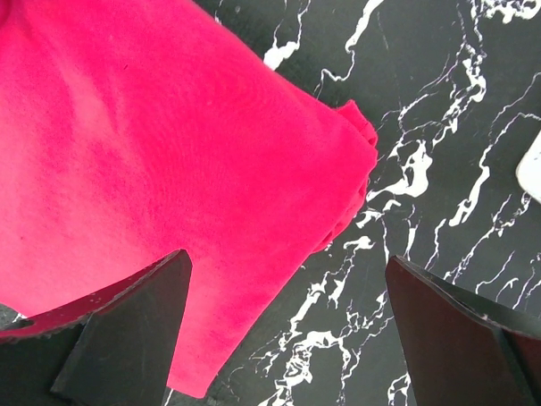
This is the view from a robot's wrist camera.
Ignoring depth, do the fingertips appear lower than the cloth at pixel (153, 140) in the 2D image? Yes.
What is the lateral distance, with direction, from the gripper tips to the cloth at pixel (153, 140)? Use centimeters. Looks like 6.4 centimeters to the left.
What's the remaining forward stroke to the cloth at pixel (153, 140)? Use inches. 2.3 inches along the approach axis.
